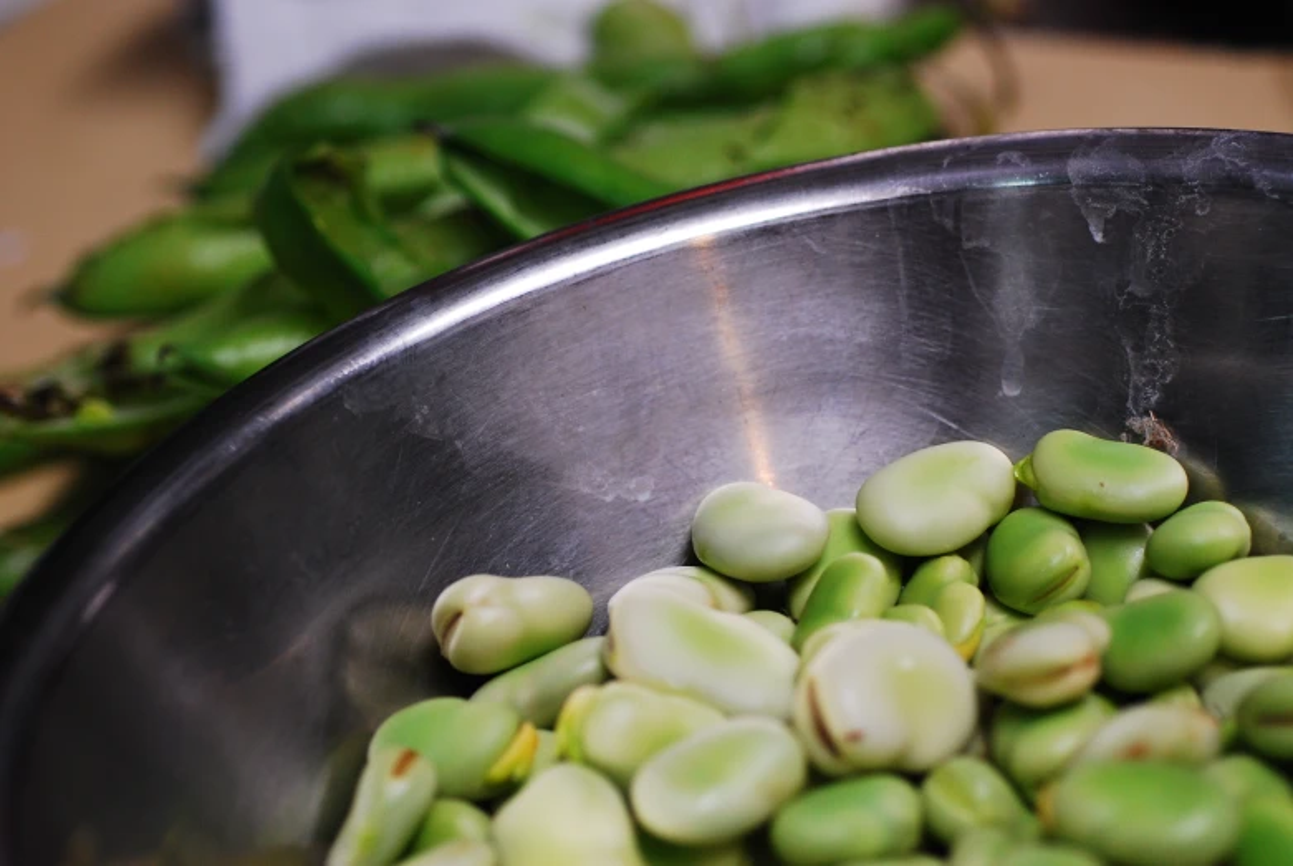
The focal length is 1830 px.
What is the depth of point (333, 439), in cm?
26.2
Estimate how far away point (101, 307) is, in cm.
41.6
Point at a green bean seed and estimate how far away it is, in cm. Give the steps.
Pixel: (701, 654)
Edge pixels: (611, 625), (793, 684)
Span in pixels = sqrt((793 - 611)^2 + (684 - 625)^2) = 191 px
Real span: about 2.7 cm
Depth = focal length * real span / span in pixels = 1830 * 2.7 / 191 = 25.9 cm
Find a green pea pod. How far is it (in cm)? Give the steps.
Pixel: (370, 115)
Edge pixels: (197, 184), (555, 72)
Span in pixels = sqrt((555 - 197)^2 + (184 - 72)^2) = 375 px
Real span: about 9.6 cm
Depth = focal length * real span / span in pixels = 1830 * 9.6 / 375 = 46.8 cm
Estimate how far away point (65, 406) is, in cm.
36.2
